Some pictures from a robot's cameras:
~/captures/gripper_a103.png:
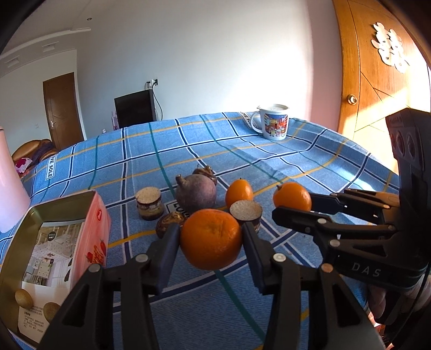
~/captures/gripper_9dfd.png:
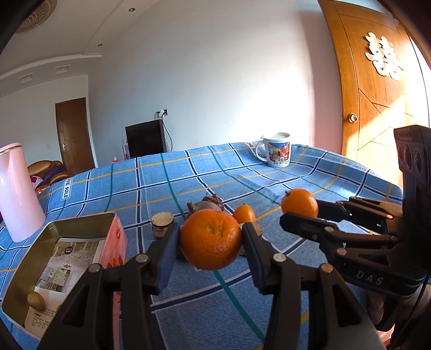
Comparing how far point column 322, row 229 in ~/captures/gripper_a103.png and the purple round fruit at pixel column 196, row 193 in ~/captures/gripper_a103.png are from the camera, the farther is the purple round fruit at pixel column 196, row 193 in ~/captures/gripper_a103.png.
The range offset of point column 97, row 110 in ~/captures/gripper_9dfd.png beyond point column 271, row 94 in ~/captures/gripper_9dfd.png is 1643 millimeters.
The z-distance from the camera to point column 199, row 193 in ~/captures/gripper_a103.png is 179 millimeters.
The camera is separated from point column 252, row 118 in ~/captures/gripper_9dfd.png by 1225 millimeters.
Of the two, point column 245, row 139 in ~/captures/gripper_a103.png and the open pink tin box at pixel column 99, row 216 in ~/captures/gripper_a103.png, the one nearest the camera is the open pink tin box at pixel column 99, row 216 in ~/captures/gripper_a103.png.
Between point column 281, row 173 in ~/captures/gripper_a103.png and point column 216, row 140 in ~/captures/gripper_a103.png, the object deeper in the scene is point column 216, row 140 in ~/captures/gripper_a103.png.
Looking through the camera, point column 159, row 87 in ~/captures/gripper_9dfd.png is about 1617 millimeters away.
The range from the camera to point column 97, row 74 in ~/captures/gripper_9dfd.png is 2419 millimeters.
